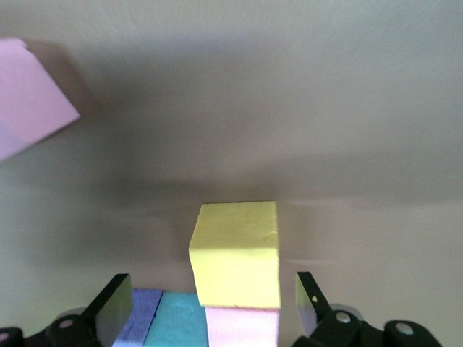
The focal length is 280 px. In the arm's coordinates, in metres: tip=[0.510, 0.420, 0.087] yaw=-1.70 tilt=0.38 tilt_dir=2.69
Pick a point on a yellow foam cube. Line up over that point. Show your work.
Yellow foam cube: at (236, 254)
Going straight down, the gripper lands at: (223, 239)
Gap right in the image ≈ 0.011 m
Gap up in the image ≈ -0.005 m
Image right, in the arm's axes = (cos(yaw), sin(yaw)) = (cos(-1.70), sin(-1.70)) = (-0.129, -0.992)
Image up, in the arm's axes = (-sin(yaw), cos(yaw)) = (0.992, -0.129)
Move = gap right × image right + gap up × image up = 0.011 × (-0.129, -0.992) + (-0.005) × (0.992, -0.129) = (-0.006, -0.010) m
Goal = tip + move = (0.510, 0.420) + (-0.006, -0.010) = (0.504, 0.410) m
Distance to move = √((-0.006)² + (-0.010)²) = 0.012 m
Already lined up (within 0.02 m)? 0.012 < 0.02, so yes
